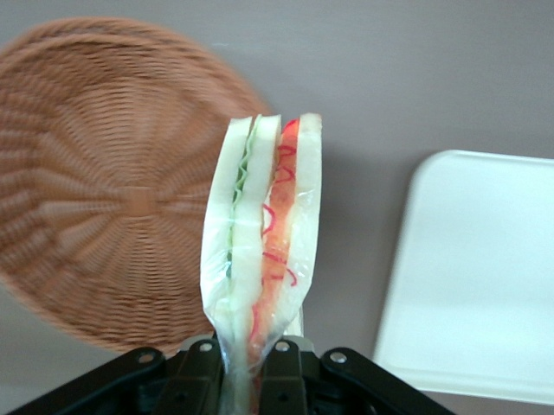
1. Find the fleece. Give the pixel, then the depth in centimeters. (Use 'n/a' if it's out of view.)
n/a
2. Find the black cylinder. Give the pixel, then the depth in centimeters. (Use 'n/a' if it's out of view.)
n/a
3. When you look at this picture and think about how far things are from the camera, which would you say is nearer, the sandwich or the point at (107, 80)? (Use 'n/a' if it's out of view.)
the sandwich
